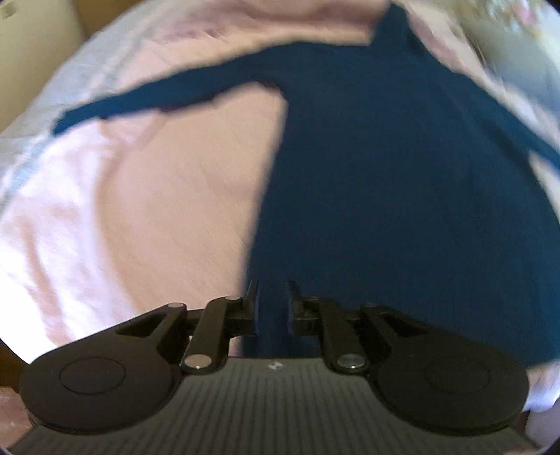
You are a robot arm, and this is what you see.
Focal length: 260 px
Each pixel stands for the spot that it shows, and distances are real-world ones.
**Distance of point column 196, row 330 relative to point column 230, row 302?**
2.6 centimetres

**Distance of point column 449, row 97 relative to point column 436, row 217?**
26.7 centimetres

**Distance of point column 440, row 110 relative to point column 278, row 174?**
27.6 centimetres

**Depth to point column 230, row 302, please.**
10.1 centimetres

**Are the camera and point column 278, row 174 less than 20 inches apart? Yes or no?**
Yes

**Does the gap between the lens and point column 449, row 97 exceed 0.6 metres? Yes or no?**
No

